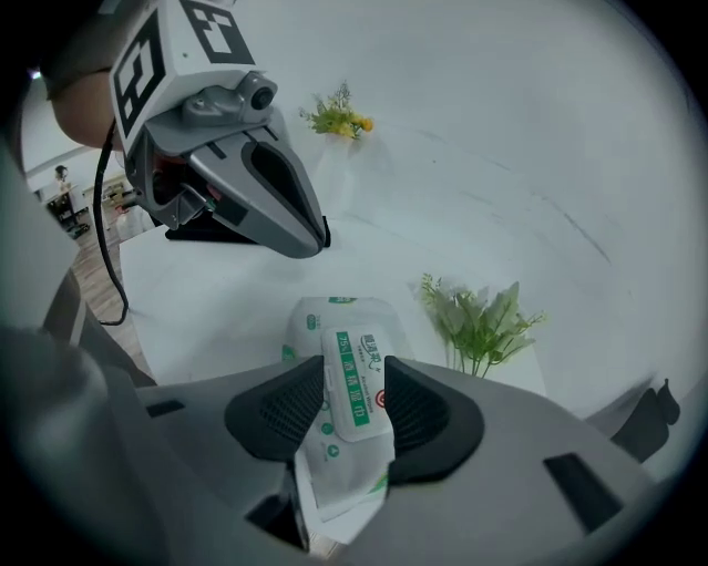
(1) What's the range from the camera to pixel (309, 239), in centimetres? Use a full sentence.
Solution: Pixel (309, 239) has a depth from the camera of 11.3cm.
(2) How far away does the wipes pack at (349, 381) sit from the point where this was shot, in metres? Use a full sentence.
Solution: The wipes pack at (349, 381) lies at roughly 0.121m from the camera.
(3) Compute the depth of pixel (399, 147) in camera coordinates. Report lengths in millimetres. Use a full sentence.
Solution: Relative to the camera, pixel (399, 147) sits at a depth of 380mm.
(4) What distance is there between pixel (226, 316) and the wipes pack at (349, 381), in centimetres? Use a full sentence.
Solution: The distance from pixel (226, 316) to the wipes pack at (349, 381) is 16.6cm.
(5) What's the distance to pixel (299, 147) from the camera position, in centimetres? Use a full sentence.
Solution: From the lens, pixel (299, 147) is about 48.5cm away.
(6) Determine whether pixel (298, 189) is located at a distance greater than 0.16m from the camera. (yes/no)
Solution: no
